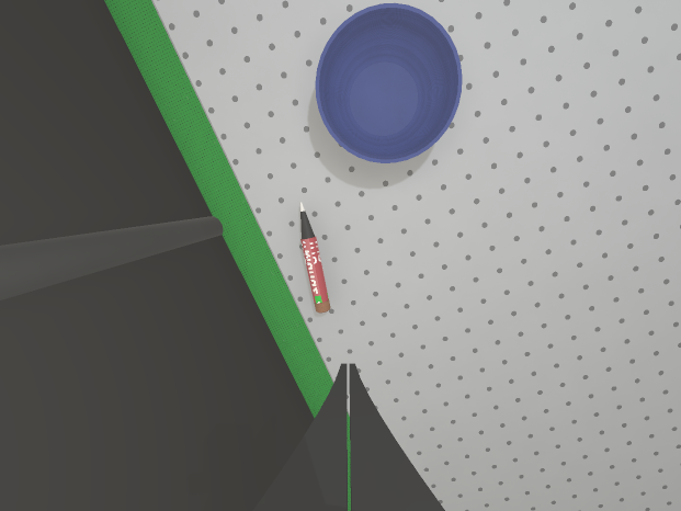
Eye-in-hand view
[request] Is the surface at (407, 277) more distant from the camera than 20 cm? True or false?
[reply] True.
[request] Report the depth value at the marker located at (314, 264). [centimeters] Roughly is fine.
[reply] 28 cm.
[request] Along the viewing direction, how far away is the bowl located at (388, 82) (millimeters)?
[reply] 262 mm.
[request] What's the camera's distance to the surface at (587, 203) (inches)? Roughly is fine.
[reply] 11 in.
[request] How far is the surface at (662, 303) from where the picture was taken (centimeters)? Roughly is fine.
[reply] 30 cm.
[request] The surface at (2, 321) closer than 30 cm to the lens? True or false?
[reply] False.
